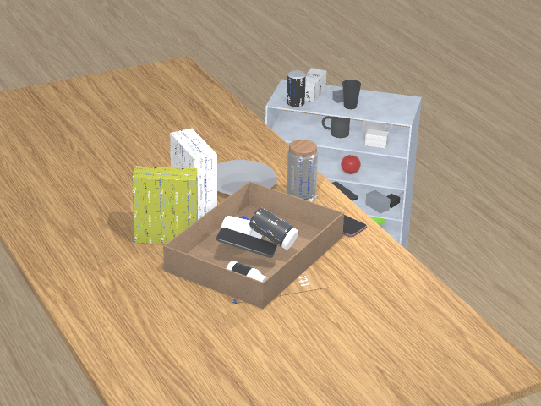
- farther from viewpoint the spot at pixel 110,41 vs the plate @ 243,174: the spot at pixel 110,41
- distance from camera to the phone @ 246,242: 324 cm
- the spot at pixel 314,333 vs the jar @ 302,168 farther: the jar @ 302,168
- the spot at pixel 237,204 depth value: 344 cm
- range to the spot at pixel 270,280: 308 cm
- estimated depth of the spot at pixel 311,175: 351 cm
- range delta the spot at pixel 488,249 minus the spot at pixel 258,253: 185 cm
